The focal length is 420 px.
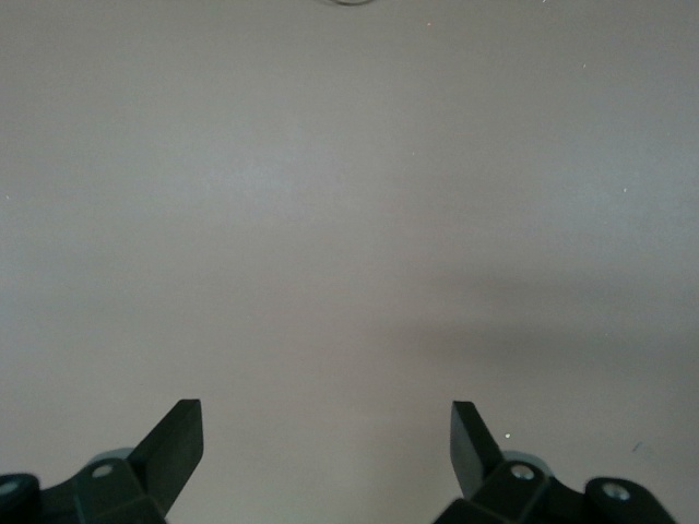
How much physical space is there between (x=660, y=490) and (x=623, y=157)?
0.497m

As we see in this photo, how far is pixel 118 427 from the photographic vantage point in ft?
2.254

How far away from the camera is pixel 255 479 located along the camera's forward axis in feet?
2.227

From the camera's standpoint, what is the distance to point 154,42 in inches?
24.20

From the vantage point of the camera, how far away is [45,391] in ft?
2.263

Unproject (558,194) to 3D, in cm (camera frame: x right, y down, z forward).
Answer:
(29.0, -10.1, 59.4)

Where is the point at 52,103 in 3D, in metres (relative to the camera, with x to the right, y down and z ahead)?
(-0.456, -0.248, 0.637)

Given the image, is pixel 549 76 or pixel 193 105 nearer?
pixel 549 76

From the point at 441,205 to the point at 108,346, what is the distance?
0.565 m

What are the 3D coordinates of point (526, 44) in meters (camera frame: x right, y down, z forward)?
(0.239, -0.306, 0.576)

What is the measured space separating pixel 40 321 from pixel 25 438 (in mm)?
205

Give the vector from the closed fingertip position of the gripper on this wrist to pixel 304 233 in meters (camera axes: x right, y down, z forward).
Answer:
(-0.062, -0.112, 0.464)

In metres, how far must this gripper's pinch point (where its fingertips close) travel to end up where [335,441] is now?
0.540

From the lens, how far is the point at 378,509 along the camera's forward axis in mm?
668

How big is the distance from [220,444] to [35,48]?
668mm

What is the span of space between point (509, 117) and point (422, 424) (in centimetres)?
46.7

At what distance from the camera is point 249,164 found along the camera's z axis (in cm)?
62.3

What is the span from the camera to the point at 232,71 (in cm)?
61.1

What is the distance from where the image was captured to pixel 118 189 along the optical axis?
64.3 cm

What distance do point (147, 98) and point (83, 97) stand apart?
0.102 meters

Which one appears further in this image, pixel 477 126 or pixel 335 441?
pixel 335 441

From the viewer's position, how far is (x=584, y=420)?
627 millimetres

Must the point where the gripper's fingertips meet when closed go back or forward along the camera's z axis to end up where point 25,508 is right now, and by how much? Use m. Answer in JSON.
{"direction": "back", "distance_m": 0.069}

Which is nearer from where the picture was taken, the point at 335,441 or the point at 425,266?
the point at 425,266

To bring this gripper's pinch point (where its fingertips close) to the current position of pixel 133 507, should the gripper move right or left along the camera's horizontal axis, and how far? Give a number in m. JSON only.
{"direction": "left", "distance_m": 0.034}
